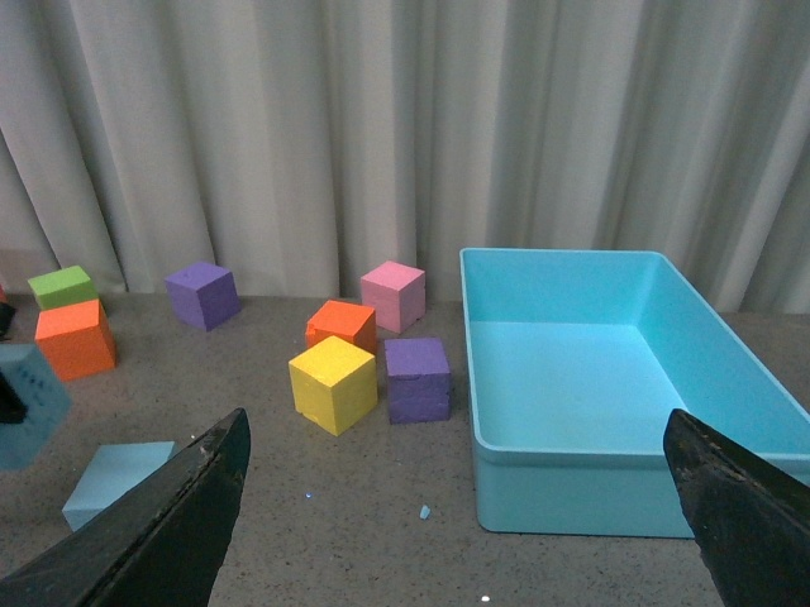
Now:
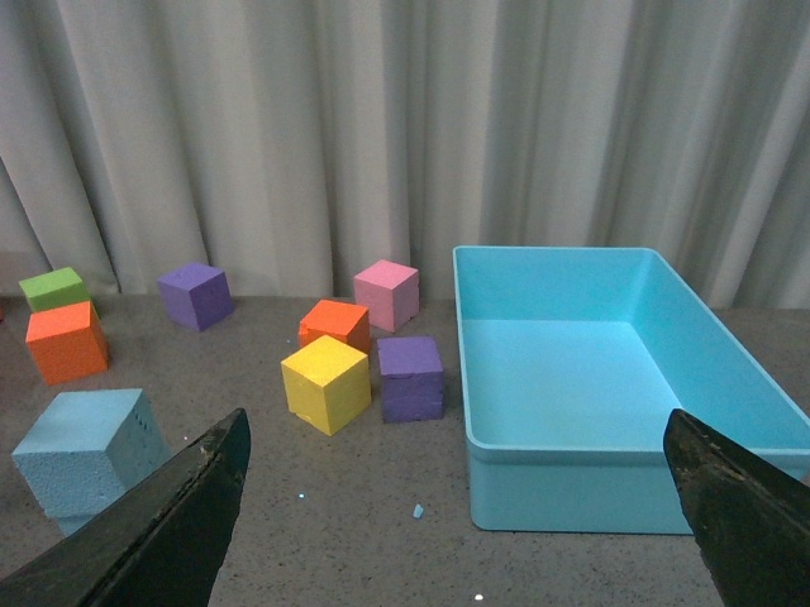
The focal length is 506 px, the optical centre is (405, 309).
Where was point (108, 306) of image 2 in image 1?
[115, 305]
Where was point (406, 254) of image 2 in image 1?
[413, 256]
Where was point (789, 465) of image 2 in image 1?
[799, 471]
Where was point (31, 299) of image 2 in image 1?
[39, 296]
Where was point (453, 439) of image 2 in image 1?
[460, 440]
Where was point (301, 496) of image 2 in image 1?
[308, 496]
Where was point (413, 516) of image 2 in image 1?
[419, 517]
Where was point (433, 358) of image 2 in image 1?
[440, 359]
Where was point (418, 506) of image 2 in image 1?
[424, 507]
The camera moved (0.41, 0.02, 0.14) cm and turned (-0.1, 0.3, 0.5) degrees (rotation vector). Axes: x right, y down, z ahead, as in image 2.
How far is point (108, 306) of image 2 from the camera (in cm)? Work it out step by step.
In image 1: (115, 305)
Lens distortion: small
With the camera's turn undone = (115, 305) rotated by (0.1, -0.3, -0.5) degrees = (111, 307)
Disparity in x = 111 − 108 = 3 px, too small to triangulate
Depth by eye ≈ 69.0 cm
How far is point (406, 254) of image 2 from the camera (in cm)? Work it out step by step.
In image 1: (413, 256)
Lens distortion: small
With the camera's turn undone = (413, 256) rotated by (0.1, -0.3, -0.5) degrees = (410, 255)
Disparity in x = 410 − 406 = 4 px, too small to triangulate
Depth by eye ≈ 68.5 cm
